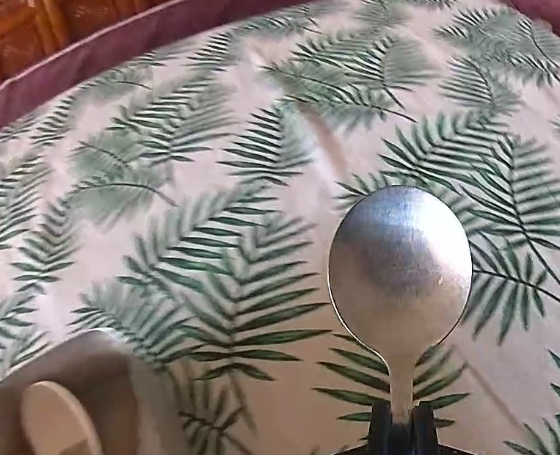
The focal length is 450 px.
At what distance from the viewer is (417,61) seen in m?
0.436

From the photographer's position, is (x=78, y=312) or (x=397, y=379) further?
(x=78, y=312)

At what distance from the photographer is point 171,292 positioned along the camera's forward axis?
0.294 metres

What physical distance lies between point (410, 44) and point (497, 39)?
0.109 m

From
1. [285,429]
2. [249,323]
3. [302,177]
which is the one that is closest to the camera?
[285,429]

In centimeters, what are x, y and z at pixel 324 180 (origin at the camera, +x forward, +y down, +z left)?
(33.6, -3.5, -3.2)

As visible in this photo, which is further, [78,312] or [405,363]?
[78,312]

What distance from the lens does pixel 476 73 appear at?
40.9 cm

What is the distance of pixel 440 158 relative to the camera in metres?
0.333

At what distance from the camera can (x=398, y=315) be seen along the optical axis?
0.414 feet

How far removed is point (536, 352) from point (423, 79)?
29.1 centimetres

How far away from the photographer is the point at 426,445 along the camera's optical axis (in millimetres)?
88

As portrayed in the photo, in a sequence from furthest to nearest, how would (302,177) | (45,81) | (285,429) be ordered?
(45,81) → (302,177) → (285,429)

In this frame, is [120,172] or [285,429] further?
[120,172]

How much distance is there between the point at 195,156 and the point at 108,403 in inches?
8.41

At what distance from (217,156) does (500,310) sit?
0.253 m

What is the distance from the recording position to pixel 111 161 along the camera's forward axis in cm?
41.0

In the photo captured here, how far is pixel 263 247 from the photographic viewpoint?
0.993 ft

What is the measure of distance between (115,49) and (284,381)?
89.7 cm

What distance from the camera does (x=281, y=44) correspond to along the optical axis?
502 millimetres

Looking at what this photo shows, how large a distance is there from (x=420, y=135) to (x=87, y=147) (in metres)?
0.327

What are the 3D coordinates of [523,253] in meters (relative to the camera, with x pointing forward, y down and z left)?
(0.262, 0.014, -0.157)

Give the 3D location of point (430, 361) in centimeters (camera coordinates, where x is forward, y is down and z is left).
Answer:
(22.9, 7.3, -8.1)
